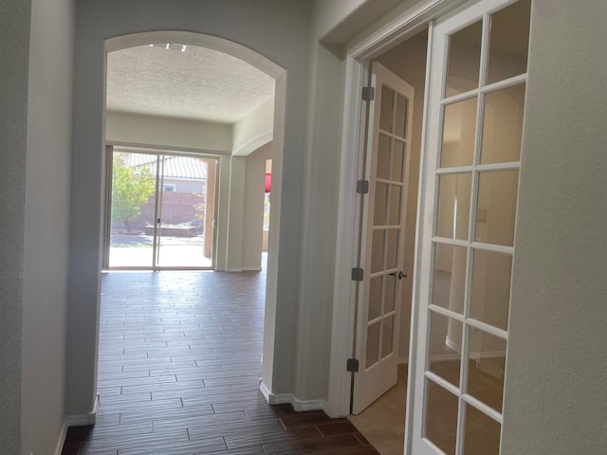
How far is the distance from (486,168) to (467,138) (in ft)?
0.69

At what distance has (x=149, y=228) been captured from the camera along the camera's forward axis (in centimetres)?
958

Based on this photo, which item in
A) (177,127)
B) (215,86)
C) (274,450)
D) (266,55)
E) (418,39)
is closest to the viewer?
(274,450)

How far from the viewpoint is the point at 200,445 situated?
2.70 meters

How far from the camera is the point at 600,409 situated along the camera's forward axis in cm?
120

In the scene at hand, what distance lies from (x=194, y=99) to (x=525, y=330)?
660 cm

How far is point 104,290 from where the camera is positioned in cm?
721

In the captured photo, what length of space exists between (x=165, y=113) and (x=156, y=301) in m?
3.70

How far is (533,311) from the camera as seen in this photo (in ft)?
4.67

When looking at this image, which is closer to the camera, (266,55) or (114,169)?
(266,55)

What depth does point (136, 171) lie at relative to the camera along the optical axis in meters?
9.41

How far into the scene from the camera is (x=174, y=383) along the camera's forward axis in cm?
362

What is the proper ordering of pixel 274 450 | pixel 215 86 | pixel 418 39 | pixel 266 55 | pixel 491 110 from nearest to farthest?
pixel 491 110 < pixel 274 450 < pixel 266 55 < pixel 418 39 < pixel 215 86

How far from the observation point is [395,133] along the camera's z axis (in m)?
3.47

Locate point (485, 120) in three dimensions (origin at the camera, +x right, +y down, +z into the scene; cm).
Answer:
(78, -46, 201)

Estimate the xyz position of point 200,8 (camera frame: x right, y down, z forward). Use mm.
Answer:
(-663, -1415, 3021)

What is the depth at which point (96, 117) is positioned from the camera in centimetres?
281

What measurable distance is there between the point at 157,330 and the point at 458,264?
388 cm

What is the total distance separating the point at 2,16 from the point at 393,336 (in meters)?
3.27

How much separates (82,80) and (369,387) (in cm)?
275

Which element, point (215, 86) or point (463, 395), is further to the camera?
point (215, 86)

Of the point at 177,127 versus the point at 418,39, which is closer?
the point at 418,39

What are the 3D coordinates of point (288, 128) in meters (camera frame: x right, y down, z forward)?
(-0.10, -0.68, 3.23)
